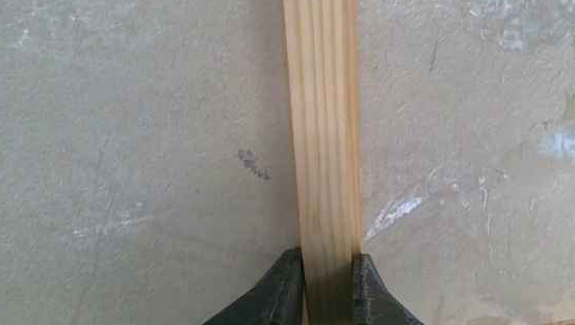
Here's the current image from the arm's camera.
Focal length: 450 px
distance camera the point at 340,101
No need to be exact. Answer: It's roughly 13 cm from the lens.
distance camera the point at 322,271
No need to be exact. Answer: It's roughly 14 cm from the lens.
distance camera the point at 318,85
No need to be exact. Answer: It's roughly 13 cm from the lens.
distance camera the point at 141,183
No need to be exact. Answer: It's roughly 14 cm from the lens.
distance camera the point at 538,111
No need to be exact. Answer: It's roughly 14 cm from the lens.
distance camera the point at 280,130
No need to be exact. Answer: It's roughly 14 cm from the lens.
